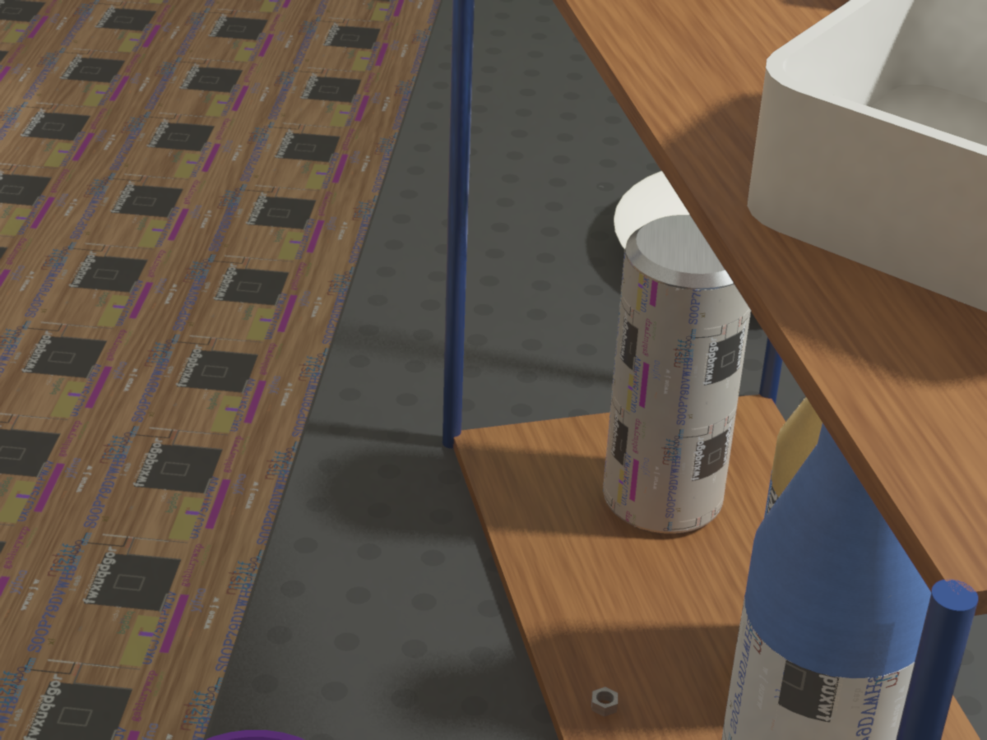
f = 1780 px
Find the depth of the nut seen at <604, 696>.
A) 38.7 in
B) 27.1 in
B

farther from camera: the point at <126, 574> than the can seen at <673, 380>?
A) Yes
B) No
A

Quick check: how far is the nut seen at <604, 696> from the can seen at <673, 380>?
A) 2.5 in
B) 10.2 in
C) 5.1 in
C

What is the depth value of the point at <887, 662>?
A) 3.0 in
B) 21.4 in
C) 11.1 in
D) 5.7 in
B

